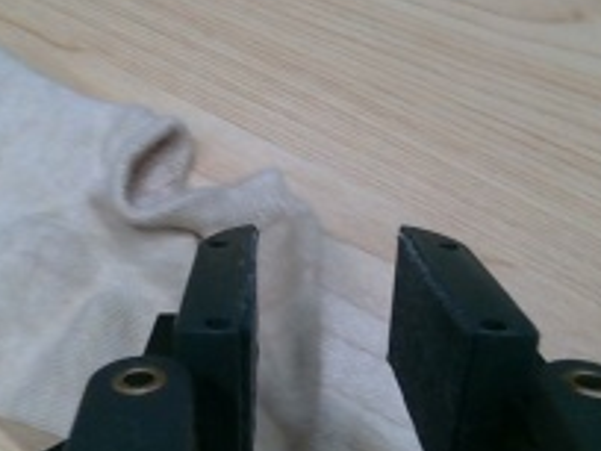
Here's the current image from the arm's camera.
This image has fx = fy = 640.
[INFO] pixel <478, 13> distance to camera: 0.199 m
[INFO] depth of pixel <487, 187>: 0.158 m
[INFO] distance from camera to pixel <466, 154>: 0.165 m
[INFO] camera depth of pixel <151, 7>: 0.202 m
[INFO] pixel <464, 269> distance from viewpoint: 0.091 m
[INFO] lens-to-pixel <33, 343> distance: 0.120 m
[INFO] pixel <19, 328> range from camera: 0.122 m
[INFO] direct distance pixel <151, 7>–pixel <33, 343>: 0.122 m
